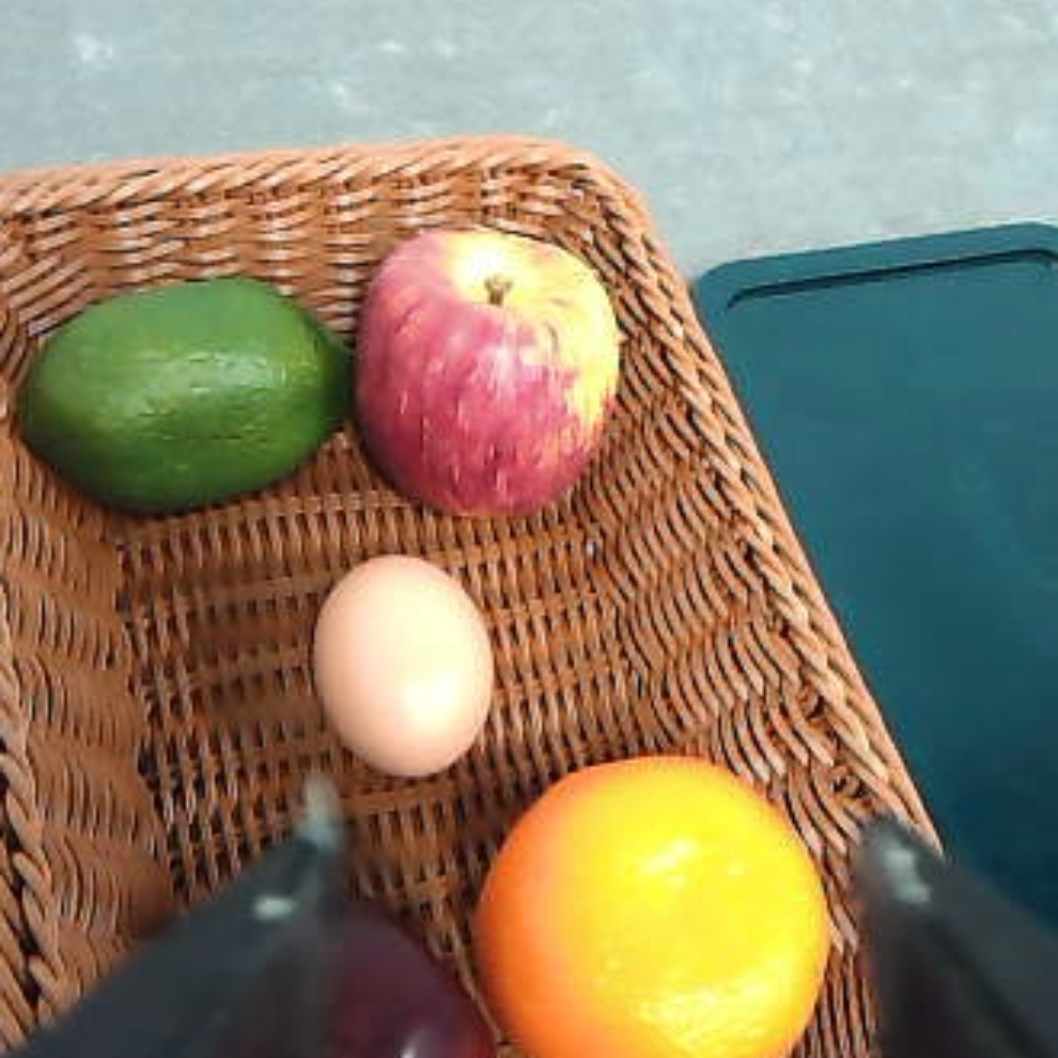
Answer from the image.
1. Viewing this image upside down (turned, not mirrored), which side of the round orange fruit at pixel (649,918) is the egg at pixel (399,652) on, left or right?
Right.
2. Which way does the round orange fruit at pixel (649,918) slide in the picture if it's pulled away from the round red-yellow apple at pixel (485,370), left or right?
Right.
